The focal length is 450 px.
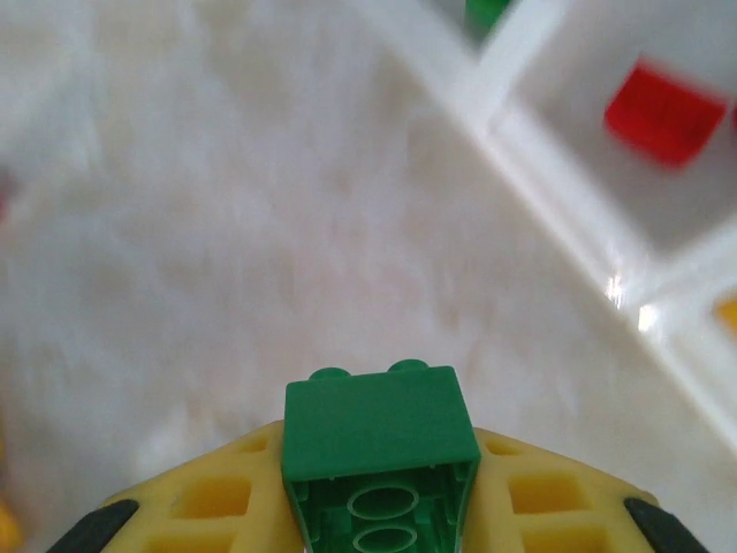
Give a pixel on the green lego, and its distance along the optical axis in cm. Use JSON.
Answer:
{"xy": [378, 424], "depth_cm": 7.5}

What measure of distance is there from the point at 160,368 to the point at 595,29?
275 millimetres

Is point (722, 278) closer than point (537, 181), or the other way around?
point (722, 278)

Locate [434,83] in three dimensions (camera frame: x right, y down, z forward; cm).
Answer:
(3.4, -10.1, 23.1)

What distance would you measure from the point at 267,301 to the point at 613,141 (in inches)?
8.08

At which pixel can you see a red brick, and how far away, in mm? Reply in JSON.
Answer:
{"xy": [666, 112], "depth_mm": 215}

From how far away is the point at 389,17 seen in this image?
23.8 centimetres

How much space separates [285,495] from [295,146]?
0.750ft

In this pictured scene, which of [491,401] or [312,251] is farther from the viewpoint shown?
[312,251]

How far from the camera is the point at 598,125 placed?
24.3cm

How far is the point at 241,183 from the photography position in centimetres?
26.6

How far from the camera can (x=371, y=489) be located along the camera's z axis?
74mm

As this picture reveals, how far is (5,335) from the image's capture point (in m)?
0.263

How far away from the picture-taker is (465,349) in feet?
0.754

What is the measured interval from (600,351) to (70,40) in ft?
1.259

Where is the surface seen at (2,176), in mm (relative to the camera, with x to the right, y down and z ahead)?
(-235, -67, 288)

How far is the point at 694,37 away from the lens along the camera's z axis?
0.247 metres

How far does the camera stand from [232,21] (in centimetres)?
29.3

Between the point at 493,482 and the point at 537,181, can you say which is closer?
the point at 493,482
